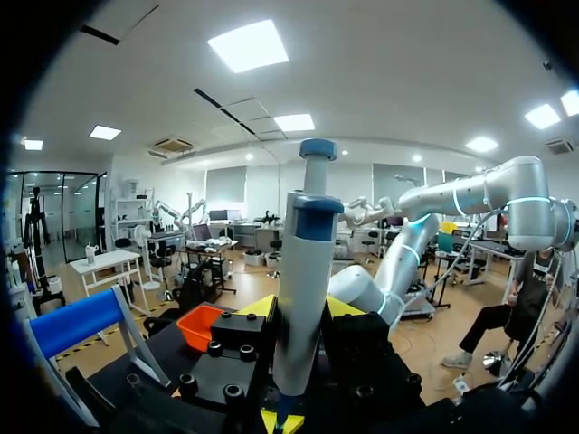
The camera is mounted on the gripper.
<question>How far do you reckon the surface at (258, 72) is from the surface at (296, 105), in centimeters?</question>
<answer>Approximately 86.8 cm.</answer>
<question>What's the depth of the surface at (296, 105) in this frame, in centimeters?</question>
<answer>It's about 227.7 cm away.</answer>
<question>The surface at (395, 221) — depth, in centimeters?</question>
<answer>The depth is 454.6 cm.</answer>
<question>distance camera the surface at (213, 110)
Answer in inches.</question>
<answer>Around 87.4 in.</answer>
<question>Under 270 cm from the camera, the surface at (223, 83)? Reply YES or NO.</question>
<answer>YES</answer>
